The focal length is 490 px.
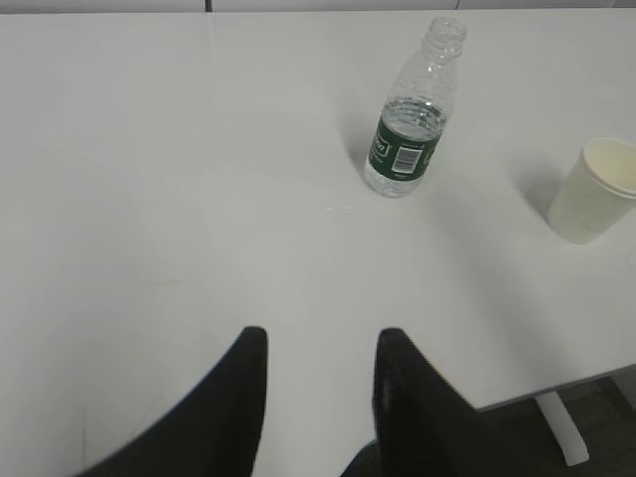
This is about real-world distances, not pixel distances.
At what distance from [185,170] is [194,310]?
156 millimetres

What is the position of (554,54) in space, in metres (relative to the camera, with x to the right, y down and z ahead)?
(0.342, -0.244, 0.716)

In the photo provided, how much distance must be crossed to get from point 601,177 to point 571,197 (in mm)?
39

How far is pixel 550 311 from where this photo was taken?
0.424 metres

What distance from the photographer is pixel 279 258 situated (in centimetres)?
42.4

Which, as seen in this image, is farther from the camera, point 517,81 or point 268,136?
point 517,81

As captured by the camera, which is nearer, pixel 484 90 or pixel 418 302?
pixel 418 302

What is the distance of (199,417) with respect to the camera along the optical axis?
79mm

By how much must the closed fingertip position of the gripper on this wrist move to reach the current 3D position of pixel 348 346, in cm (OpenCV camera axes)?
(2.1, 6.4, 25.9)

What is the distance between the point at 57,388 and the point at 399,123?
1.077 feet

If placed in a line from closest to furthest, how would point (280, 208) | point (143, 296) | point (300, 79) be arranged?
point (143, 296)
point (280, 208)
point (300, 79)

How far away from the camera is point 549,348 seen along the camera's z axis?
401 millimetres

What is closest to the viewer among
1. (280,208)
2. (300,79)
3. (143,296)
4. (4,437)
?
(4,437)

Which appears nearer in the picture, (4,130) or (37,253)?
(37,253)

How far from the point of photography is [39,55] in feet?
1.846

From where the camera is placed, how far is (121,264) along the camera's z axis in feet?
1.314

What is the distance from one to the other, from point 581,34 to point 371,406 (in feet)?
2.294

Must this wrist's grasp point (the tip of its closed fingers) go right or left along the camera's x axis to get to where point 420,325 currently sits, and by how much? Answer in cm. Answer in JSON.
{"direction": "right", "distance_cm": 8.2}

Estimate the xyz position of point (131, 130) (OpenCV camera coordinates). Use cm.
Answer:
(-19.1, -9.4, 50.3)

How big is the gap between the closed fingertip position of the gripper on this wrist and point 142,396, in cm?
26.3

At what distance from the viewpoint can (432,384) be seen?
91mm

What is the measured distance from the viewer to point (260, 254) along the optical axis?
42.4 cm

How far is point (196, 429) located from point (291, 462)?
0.276m

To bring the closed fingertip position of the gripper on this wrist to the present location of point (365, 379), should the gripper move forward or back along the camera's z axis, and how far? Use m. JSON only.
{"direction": "forward", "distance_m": 0.244}

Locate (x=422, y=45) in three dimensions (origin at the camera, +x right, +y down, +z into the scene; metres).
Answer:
(0.085, -0.144, 0.400)

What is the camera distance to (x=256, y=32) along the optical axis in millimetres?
654

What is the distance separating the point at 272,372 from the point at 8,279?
21.6 centimetres
